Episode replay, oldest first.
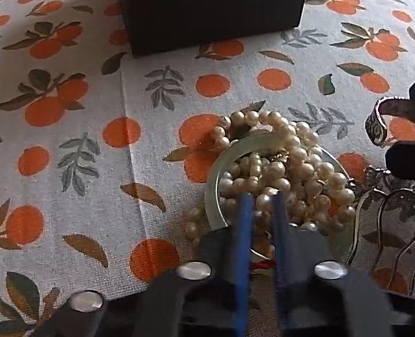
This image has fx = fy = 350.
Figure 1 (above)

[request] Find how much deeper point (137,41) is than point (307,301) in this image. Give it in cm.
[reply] 13.4
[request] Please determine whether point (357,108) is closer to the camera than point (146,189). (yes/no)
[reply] No.
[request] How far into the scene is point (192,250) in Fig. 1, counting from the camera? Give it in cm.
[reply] 15.0
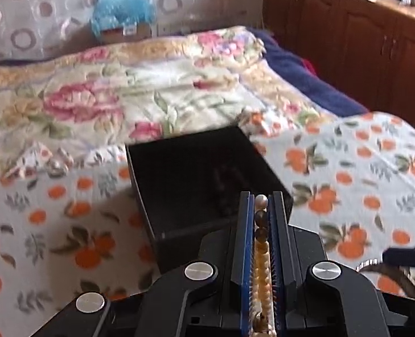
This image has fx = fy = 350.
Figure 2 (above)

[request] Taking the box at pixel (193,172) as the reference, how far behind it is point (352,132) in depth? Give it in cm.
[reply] 8.2
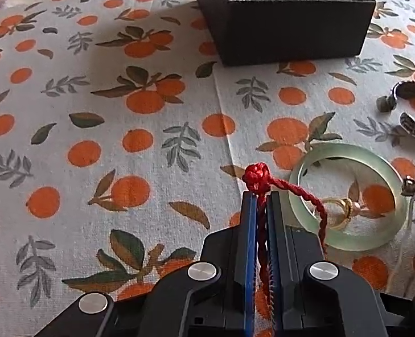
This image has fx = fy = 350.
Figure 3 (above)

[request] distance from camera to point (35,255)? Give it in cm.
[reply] 16.4
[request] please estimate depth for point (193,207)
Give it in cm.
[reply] 18.6
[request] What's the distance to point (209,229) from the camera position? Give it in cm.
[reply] 17.8
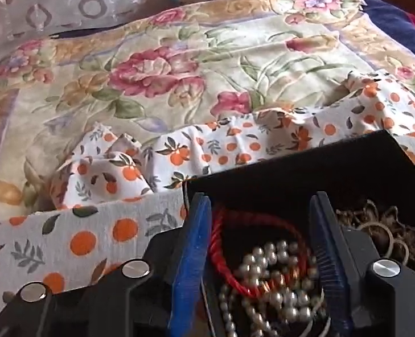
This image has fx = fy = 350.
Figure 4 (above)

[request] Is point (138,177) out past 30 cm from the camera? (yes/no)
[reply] Yes.
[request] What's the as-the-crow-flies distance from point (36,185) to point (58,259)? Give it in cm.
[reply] 52.3
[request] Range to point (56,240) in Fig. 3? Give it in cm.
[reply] 17.1
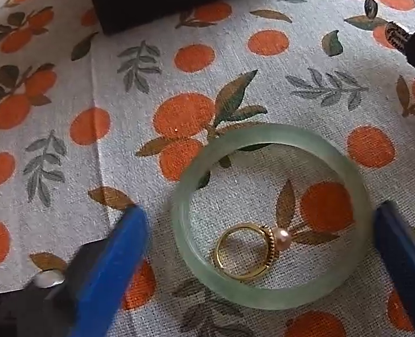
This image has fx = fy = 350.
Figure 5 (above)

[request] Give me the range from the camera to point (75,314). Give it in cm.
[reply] 7.3
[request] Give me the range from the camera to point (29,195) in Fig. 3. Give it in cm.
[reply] 18.7
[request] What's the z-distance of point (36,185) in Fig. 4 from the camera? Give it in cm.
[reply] 69.4
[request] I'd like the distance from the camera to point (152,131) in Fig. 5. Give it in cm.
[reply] 15.1
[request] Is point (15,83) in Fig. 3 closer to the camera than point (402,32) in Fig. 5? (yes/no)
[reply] No.
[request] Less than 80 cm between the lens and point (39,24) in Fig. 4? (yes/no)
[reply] No.
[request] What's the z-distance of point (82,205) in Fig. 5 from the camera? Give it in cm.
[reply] 13.7
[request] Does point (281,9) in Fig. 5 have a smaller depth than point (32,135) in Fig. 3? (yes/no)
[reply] Yes.
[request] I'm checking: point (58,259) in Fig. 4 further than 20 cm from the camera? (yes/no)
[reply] Yes.
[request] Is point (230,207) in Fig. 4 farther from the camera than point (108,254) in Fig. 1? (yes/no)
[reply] Yes.
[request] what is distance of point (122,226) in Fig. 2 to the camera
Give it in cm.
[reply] 34.9
